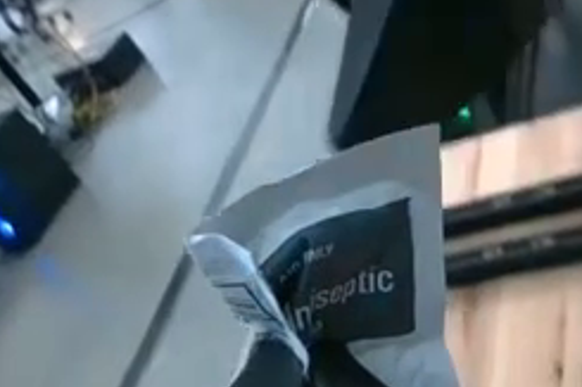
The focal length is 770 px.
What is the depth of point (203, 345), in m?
2.262
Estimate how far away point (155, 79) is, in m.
4.323
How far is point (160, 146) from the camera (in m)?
3.594
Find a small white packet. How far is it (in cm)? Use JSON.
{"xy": [321, 252], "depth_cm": 10.4}
